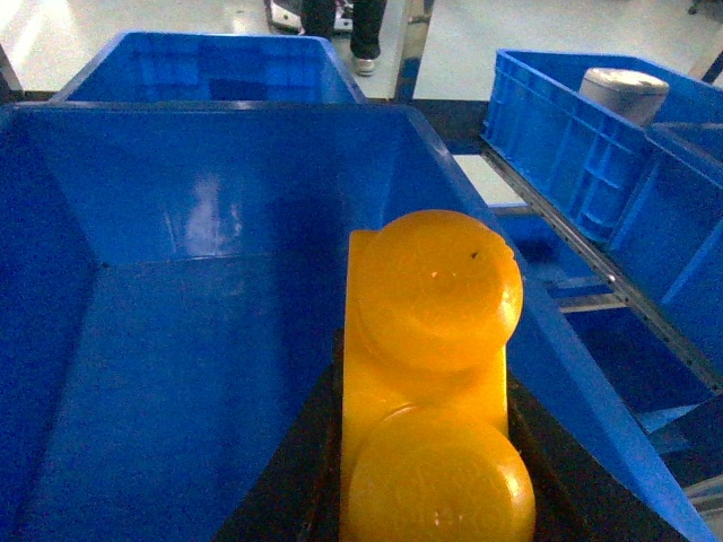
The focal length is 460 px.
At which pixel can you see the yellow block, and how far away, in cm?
[435, 294], 6.8 cm

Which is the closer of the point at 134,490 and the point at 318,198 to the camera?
the point at 134,490

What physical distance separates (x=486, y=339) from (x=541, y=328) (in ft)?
0.63

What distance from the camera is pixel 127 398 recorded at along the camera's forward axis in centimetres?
37.8

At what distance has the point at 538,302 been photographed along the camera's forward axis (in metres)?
0.26

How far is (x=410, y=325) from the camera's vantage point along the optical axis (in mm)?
68

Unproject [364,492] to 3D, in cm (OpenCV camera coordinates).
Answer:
(-0.2, 3.0, 6.5)

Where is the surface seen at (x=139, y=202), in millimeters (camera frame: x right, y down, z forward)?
(-231, -78, 445)

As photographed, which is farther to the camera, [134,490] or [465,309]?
[134,490]

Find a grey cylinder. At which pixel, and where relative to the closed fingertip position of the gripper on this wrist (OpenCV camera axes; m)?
(624, 92), offset (0.406, -0.341, 0.663)

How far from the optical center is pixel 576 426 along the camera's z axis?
0.22 m

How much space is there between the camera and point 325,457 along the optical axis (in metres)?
0.07

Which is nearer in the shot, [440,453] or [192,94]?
[440,453]

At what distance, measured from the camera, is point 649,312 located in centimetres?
56.6

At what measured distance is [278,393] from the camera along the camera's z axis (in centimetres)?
39.5

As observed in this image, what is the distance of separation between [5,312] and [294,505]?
1.159 ft

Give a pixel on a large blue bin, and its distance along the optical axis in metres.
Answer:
(182, 340), 0.424 metres

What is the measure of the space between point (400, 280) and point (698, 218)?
1.727 ft

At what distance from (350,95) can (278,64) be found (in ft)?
1.01

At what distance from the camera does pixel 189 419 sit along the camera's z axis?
0.37 meters
